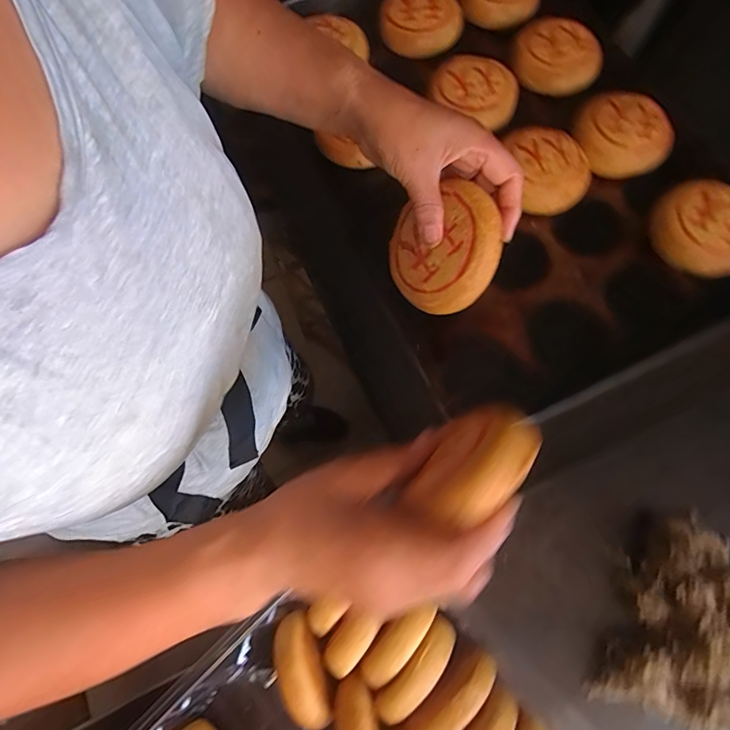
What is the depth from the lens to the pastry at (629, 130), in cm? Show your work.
Opposite edges: (571, 133), (674, 133)
Physical span across the line of sight ≈ 11.5 cm
Span in the image = 674 - 571 = 103 px
Focal length ≈ 440 px
Depth = focal length * physical span / span in the image = 440 * 11.5 / 103 = 49.1 cm
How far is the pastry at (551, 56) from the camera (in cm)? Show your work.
Opposite edges: (511, 56), (603, 56)
Physical span across the line of sight ≈ 11.2 cm
Span in the image = 603 - 511 = 92 px
Depth = focal length * physical span / span in the image = 440 * 11.2 / 92 = 53.6 cm
